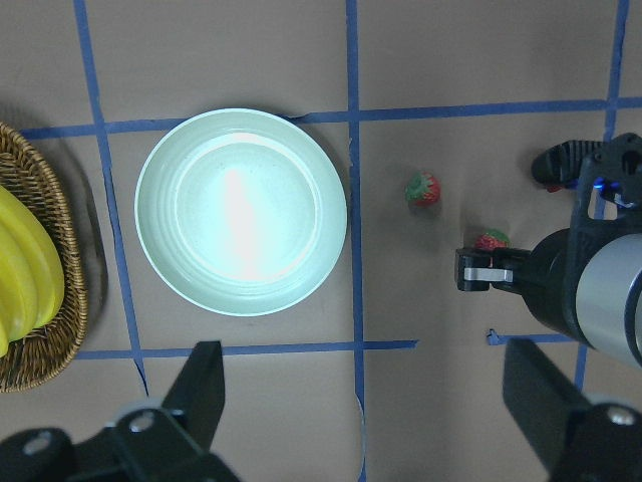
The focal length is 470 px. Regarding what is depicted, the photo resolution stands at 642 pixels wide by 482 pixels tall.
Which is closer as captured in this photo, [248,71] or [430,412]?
[248,71]

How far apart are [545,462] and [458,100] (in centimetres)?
37.0

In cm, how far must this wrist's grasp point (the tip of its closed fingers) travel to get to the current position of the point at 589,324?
16.1

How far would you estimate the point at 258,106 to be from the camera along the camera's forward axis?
43.3cm

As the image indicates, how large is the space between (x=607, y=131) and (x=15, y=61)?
1.796 ft

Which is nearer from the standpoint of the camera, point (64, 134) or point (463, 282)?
point (463, 282)

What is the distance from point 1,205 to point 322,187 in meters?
0.28

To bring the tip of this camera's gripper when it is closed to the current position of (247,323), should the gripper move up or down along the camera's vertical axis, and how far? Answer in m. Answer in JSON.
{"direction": "down", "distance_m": 0.051}

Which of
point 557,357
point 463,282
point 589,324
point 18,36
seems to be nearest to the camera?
point 589,324

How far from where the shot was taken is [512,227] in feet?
1.53

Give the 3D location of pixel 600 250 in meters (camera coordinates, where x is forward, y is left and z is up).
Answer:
(0.265, -0.153, -0.007)

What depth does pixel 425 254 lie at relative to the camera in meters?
0.47

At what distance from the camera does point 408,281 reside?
48.2 cm

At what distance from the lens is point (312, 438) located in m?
0.54

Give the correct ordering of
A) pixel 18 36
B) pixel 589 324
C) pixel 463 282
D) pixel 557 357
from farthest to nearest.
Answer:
pixel 557 357, pixel 18 36, pixel 463 282, pixel 589 324

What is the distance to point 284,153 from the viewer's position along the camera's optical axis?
0.43 meters

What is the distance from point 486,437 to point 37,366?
0.49 metres

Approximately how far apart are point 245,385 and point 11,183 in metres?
0.31

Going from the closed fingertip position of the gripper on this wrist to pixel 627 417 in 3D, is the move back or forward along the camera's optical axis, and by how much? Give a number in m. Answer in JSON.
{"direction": "back", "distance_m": 0.064}

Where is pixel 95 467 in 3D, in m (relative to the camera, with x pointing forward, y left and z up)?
(0.095, 0.047, -0.046)

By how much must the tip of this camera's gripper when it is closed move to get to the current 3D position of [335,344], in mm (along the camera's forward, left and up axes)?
(342, 4, -75)

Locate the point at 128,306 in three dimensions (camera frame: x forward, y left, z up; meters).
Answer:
(0.489, 0.208, -0.071)

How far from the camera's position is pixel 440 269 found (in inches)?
18.82

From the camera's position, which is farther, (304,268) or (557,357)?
(557,357)

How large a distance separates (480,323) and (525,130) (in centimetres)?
20.1

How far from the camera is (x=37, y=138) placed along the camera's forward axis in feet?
1.45

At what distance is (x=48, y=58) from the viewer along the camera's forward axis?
1.382 feet
